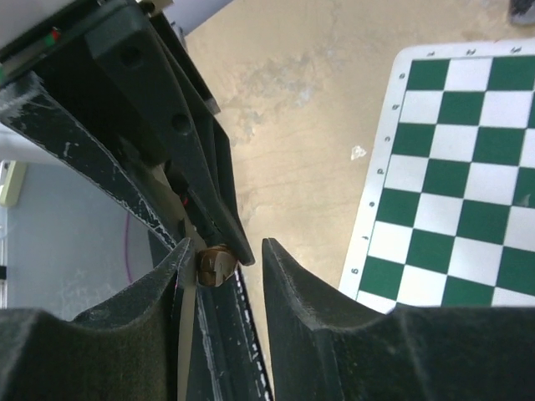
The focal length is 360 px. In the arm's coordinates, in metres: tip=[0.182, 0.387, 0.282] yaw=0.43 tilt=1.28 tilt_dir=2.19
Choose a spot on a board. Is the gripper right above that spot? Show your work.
Board: at (466, 234)
Where the gripper would land: (370, 293)
Gap right in the picture: about 0.091 m
Gap up in the picture: about 0.048 m
Picture right, in the arm's axes = (cos(yaw), sin(yaw)) = (cos(0.43), sin(0.43)) = (0.909, 0.417)
Picture up, in the arm's axes = (-sin(yaw), cos(yaw)) = (-0.417, 0.909)
Move = gap right * picture right + gap up * picture up = 0.091 * (0.909, 0.417) + 0.048 * (-0.417, 0.909) = (0.063, 0.082) m
Target = tip + move = (0.182, 0.387) + (0.063, 0.082) = (0.245, 0.469) m
Length of the move = sqrt(0.063^2 + 0.082^2) = 0.103 m
Lined up (within 0.02 m)? 0.103 >= 0.02, so no
